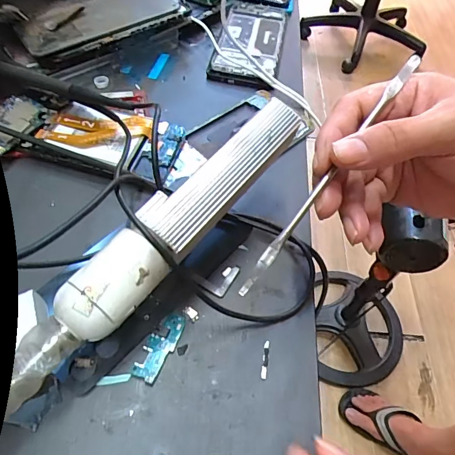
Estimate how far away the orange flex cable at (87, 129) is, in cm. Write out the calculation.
Edges: (37, 132), (151, 135)
Actual span across the view ≈ 9.5 cm
Span in the image = √((151 − 37)² + (135 − 132)²) = 114 px
Focal length ≈ 400 px
Depth = focal length × actual span / span in the image = 400 × 9.5 / 114 = 33.3 cm
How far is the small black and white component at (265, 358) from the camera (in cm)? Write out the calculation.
Edges: (267, 340), (263, 380)
Actual span across the view ≈ 2.5 cm
Span in the image = √((267 − 263)² + (380 − 340)²) = 40 px
Depth = focal length × actual span / span in the image = 400 × 2.5 / 40 = 25.0 cm
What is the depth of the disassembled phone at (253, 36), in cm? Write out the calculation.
Edges: (253, 3), (238, 85)
Actual span across the view ≈ 9.5 cm
Span in the image = √((253 − 238)² + (85 − 3)²) = 83 px
Depth = focal length × actual span / span in the image = 400 × 9.5 / 83 = 45.8 cm
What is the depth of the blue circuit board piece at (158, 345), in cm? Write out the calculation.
Edges: (180, 314), (139, 378)
Actual span across the view ≈ 4.7 cm
Span in the image = √((180 − 139)² + (378 − 314)²) = 76 px
Depth = focal length × actual span / span in the image = 400 × 4.7 / 76 = 24.7 cm
